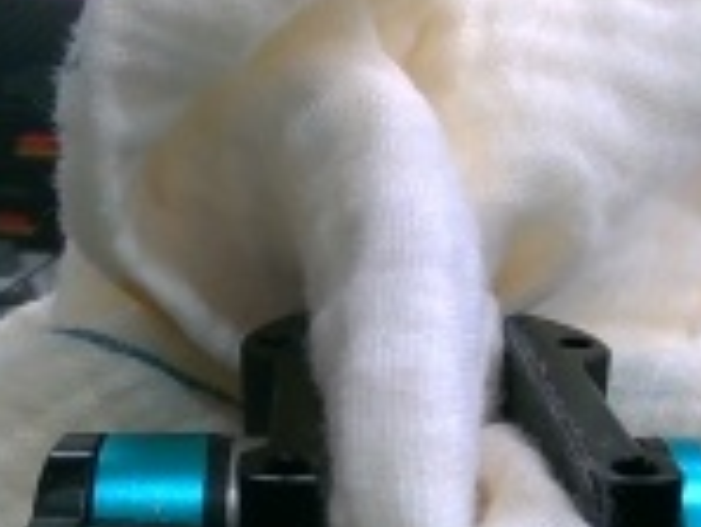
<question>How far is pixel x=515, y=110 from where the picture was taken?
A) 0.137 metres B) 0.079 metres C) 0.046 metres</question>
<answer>A</answer>
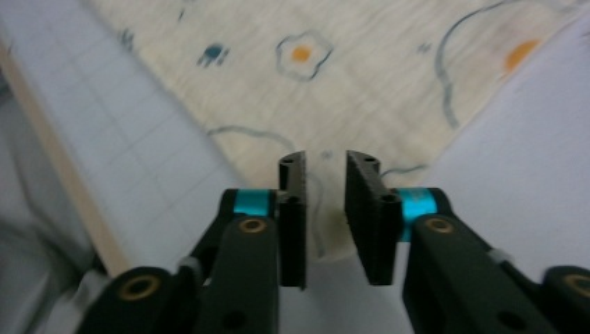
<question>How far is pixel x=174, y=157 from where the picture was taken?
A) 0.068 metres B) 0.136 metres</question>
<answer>B</answer>
